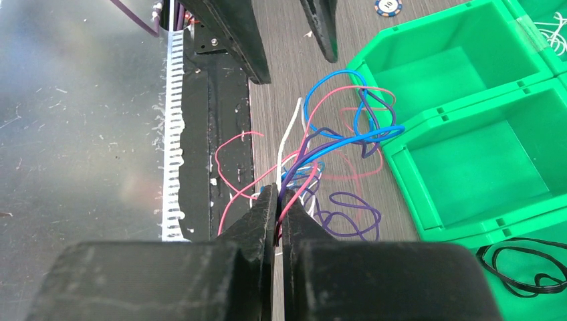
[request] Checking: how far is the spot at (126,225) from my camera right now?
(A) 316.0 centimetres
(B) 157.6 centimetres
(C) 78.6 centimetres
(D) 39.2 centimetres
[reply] (D) 39.2 centimetres
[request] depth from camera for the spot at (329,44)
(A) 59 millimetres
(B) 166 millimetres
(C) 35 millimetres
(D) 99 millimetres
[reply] (B) 166 millimetres
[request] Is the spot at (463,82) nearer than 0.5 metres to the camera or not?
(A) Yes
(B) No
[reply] (A) Yes
